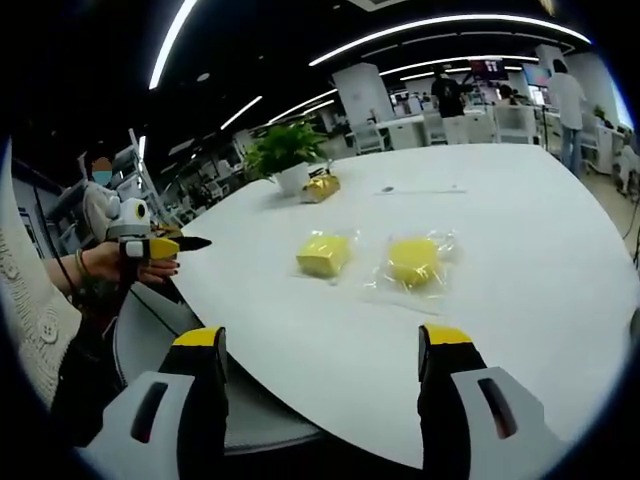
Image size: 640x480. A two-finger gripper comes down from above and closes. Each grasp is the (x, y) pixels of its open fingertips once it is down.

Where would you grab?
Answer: [[388, 270], [442, 262]]

